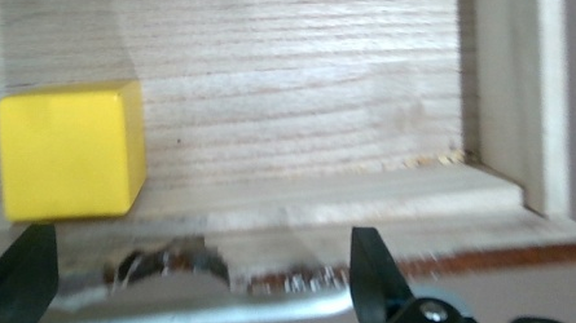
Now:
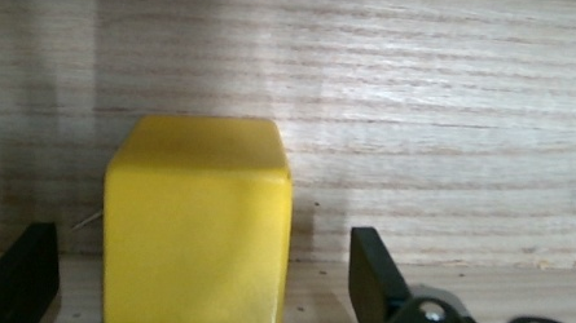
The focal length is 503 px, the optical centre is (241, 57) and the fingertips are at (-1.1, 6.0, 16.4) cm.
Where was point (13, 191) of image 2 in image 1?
out of view
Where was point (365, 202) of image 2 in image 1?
[215, 135]
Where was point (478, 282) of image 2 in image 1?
[304, 184]
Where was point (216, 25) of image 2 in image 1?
[87, 15]
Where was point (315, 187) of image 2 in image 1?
[175, 128]
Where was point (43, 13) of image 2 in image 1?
out of view
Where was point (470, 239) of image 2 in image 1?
[299, 156]
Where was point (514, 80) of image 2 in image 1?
[308, 31]
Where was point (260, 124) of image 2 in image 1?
[124, 80]
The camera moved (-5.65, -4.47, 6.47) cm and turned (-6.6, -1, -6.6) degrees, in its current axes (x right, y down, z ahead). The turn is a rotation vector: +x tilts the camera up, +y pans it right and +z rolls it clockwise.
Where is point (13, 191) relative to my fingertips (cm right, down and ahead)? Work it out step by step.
Same point in image 1: out of view, so can't triangulate
Depth by eye ~ 17.9 cm
Right of the camera = (x - centre x) * depth / focal length = (13 - 241) * 17.9 / 503 = -8.1 cm
Down from the camera = (y - centre y) * depth / focal length = (191 - 57) * 17.9 / 503 = 4.8 cm
Offset = (right, down, depth) - fingertips = (-8.1, 4.8, 17.9) - (-1.1, 6.0, 16.4) = (-7.0, -1.2, 1.5) cm
Between the fingers? no
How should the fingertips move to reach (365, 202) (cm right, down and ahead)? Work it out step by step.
Same point in image 1: (215, 135)
Lens distortion: small
Corrected for the turn = (215, 135) rotated by (6.6, 1, 6.6) degrees = (219, 74)
Shift in x = 219 - 365 = -146 px
Pixels from centre = 219 - 241 = -22 px
Depth = (focal length * move right - pixels from centre * move ahead) / shift = (503 * (-5.65) - (-22) * 6.47) / (-146) = (-2841.95 - (-142.34)) / (-146) = -2699.61 / (-146) = 18.5 cm
Right of the camera = (x - centre x) * depth / focal length = (365 - 241) * 18.5 / 503 = 4.6 cm
Down from the camera = (y - centre y) * depth / focal length = (202 - 57) * 18.5 / 503 = 5.3 cm
Offset = (right, down, depth) - fingertips = (4.6, 5.3, 18.5) - (-1.1, 6.0, 16.4) = (5.7, -0.7, 2.1) cm
Between the fingers? no
